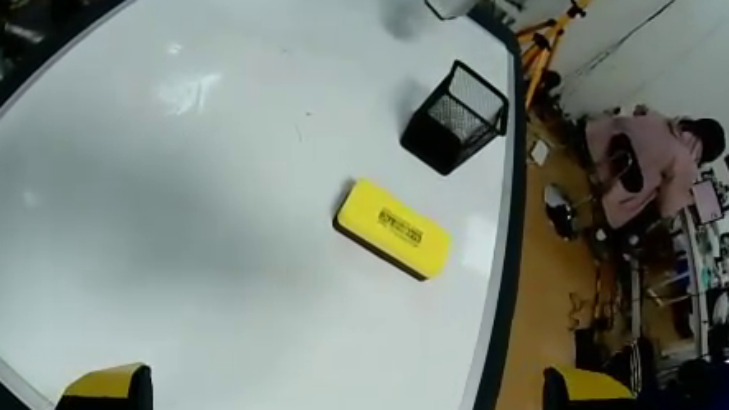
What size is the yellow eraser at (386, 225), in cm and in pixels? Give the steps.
Real size ≈ 11.0 cm
Edges: (346, 201), (445, 262)
Apparent size = sqrt((445 - 346)^2 + (262 - 201)^2) = 116 px
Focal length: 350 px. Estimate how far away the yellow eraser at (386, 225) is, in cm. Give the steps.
Depth = focal length * real size / apparent size = 350 * 11.0 / 116 = 33.2 cm
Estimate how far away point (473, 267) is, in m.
0.361
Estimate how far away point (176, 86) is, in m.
0.309
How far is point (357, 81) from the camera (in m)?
0.405
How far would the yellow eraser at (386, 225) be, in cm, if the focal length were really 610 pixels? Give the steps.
Depth = focal length * real size / apparent size = 610 * 11.0 / 116 = 57.8 cm
